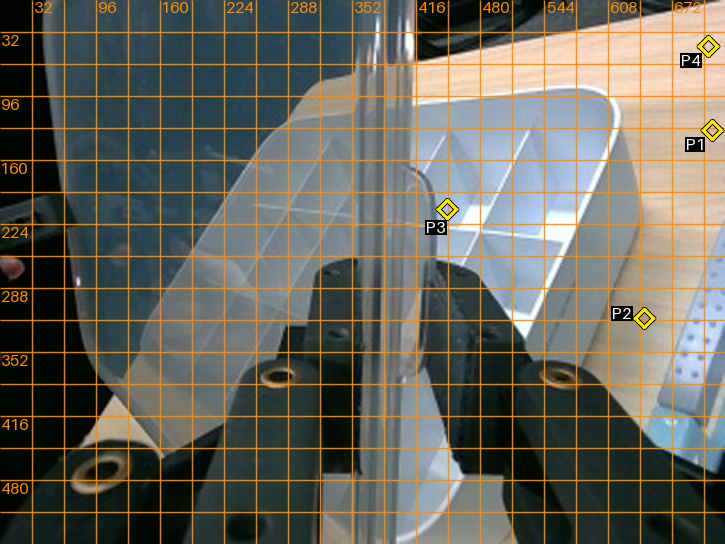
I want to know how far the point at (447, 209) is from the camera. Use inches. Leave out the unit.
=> 13.7
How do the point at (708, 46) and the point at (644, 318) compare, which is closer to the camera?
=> point at (644, 318)
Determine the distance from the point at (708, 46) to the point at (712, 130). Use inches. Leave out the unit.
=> 2.8
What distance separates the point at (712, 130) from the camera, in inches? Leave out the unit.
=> 11.2
